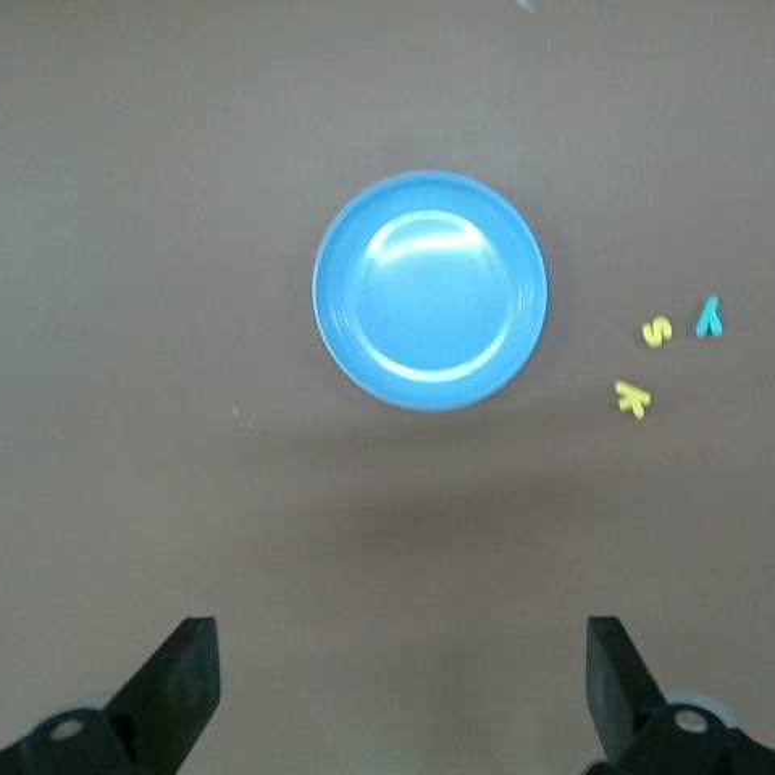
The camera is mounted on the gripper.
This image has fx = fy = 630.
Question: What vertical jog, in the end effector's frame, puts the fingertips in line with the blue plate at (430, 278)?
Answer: The gripper's vertical error to the blue plate at (430, 278), expressed in its own frame, is 12.9 cm up.

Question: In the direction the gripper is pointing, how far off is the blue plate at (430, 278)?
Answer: Along where the gripper points, the separation between its tips and the blue plate at (430, 278) is 39.2 cm.

